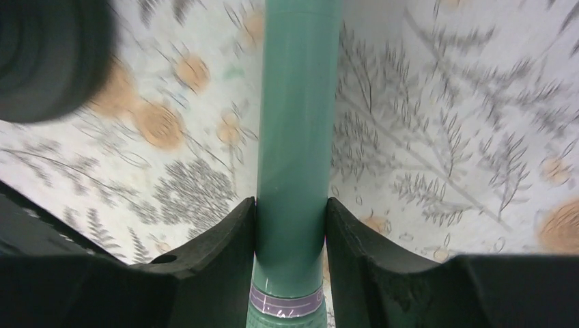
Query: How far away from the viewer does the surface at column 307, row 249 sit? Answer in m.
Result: 0.126 meters
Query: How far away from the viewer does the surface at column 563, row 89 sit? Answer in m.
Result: 0.141 meters
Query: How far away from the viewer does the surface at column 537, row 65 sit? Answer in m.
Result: 0.139 meters
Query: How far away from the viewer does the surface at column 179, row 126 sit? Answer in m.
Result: 0.174 meters
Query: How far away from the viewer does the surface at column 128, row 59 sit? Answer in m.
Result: 0.162 meters
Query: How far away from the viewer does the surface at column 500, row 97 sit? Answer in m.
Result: 0.146 meters
